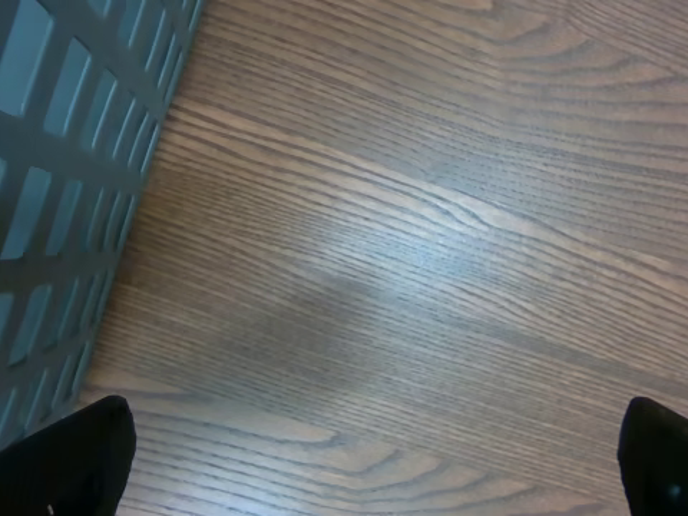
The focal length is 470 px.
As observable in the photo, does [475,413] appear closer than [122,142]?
No

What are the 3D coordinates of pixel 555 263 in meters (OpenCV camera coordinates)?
(0.135, 0.003, 0.289)

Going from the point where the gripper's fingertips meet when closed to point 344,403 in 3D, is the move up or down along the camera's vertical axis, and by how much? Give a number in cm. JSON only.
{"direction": "down", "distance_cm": 5.5}

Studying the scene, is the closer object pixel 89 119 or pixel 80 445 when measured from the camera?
pixel 80 445

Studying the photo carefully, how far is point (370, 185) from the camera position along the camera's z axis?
28.3 cm

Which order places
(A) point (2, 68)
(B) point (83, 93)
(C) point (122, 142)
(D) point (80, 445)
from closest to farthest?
1. (D) point (80, 445)
2. (A) point (2, 68)
3. (B) point (83, 93)
4. (C) point (122, 142)

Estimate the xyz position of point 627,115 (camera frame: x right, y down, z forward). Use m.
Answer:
(0.184, -0.093, 0.290)

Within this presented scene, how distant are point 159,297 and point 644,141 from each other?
32.0cm

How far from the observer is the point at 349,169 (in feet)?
0.926

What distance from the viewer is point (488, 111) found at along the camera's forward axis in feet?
0.937

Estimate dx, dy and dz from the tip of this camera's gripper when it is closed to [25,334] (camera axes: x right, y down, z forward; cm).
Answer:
(-11.6, -0.7, 7.3)

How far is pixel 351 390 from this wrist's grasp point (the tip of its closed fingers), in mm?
196

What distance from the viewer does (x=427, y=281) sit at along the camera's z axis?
0.286 meters

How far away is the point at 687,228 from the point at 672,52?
116 millimetres

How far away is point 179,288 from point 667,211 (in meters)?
0.313

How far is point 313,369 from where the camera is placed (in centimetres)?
28.4

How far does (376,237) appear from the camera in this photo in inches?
11.17

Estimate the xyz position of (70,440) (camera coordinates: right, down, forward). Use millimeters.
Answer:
(-44, 30, 78)

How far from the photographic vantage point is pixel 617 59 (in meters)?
0.289

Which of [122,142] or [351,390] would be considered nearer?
[122,142]

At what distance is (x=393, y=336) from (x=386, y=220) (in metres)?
0.071

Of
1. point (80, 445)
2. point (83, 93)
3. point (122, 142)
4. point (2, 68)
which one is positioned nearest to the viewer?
point (80, 445)

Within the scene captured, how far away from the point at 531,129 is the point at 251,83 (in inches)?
6.86

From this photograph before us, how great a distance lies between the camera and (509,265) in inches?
11.34

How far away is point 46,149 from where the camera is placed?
0.463ft

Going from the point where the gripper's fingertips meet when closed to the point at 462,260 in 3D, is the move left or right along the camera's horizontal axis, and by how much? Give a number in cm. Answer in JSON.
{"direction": "right", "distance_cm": 6.9}

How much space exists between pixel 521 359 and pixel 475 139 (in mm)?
141
